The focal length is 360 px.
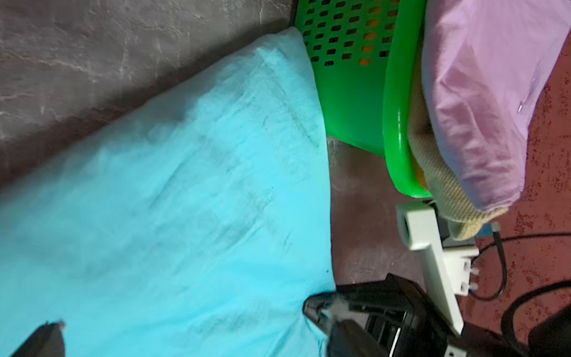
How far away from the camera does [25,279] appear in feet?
0.41

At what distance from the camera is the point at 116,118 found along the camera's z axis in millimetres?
165

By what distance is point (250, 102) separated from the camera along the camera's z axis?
213 millimetres

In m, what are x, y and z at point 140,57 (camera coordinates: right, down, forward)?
(-0.074, -0.058, 0.170)

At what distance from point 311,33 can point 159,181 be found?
0.15 m

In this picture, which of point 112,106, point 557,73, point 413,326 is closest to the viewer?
point 112,106

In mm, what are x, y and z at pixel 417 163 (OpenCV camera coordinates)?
(65, -9, 211)

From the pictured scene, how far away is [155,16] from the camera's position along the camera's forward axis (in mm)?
172

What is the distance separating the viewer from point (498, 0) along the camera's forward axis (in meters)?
0.40

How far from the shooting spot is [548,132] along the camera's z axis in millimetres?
804

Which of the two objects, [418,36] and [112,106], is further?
[418,36]

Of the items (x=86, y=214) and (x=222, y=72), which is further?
(x=222, y=72)

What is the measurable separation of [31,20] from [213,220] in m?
0.13

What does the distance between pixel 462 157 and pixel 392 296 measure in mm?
192

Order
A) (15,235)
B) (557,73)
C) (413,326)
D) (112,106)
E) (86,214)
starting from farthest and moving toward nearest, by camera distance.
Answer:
(557,73) > (413,326) > (112,106) > (86,214) > (15,235)

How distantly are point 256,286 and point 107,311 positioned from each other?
0.11m

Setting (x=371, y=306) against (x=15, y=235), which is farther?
(x=371, y=306)

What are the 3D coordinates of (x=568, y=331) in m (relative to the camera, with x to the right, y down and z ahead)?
(0.180, 0.092, 0.309)

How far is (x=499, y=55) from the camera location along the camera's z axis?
16.42 inches

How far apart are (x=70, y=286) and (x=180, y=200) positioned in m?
0.06

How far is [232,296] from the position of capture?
22.4 centimetres

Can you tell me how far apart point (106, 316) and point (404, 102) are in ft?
0.56

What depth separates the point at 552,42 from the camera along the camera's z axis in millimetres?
472
